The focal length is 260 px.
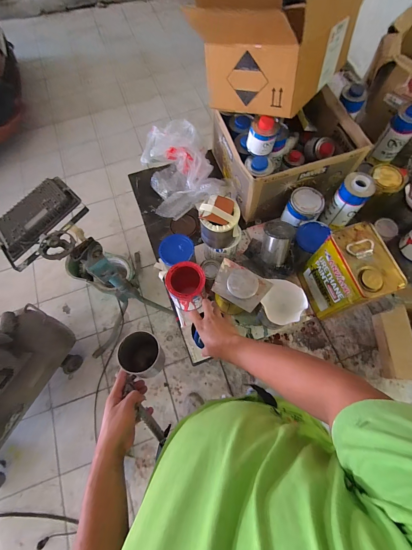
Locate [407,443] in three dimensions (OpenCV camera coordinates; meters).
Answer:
(0.177, 0.147, 0.225)

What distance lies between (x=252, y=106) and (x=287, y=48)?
0.444ft

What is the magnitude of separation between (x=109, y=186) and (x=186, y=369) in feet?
4.845

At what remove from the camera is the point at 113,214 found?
1.855 m

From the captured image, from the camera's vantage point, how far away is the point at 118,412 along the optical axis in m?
0.450

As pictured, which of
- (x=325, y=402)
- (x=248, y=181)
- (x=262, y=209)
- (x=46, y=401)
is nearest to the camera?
(x=325, y=402)

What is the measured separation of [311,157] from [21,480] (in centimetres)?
197.9

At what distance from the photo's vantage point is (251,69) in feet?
2.043

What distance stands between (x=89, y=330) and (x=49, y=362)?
36.8cm

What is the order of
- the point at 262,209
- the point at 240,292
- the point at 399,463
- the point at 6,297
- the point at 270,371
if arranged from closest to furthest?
1. the point at 399,463
2. the point at 270,371
3. the point at 240,292
4. the point at 262,209
5. the point at 6,297

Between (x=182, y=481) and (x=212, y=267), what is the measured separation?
538 mm

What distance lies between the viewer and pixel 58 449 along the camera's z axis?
1.324m

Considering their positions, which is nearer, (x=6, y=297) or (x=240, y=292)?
(x=240, y=292)

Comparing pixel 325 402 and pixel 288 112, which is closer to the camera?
pixel 325 402

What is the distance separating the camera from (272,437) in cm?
32.1

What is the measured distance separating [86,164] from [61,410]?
179.4cm

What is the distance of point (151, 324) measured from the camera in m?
1.519

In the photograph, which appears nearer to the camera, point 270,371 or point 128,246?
point 270,371

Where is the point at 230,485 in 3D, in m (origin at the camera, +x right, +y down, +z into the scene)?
(0.024, 0.208, 0.254)

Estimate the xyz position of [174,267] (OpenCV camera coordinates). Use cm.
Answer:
(-8.5, -2.1, 69.9)

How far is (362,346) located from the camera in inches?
57.74

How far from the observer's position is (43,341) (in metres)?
1.140

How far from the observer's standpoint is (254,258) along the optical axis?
84.3cm
